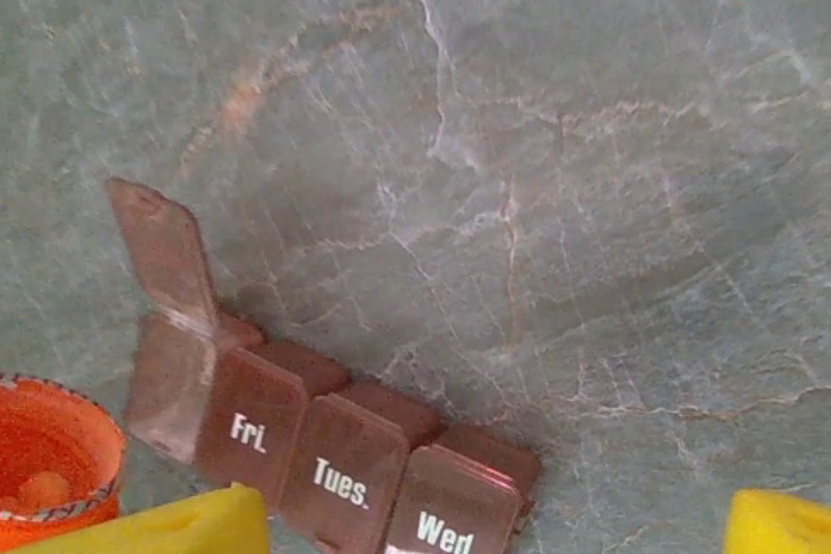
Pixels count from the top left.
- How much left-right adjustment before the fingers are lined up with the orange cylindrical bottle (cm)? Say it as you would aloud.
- Left by ten centimetres
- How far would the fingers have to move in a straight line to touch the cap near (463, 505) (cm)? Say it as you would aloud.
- Six centimetres
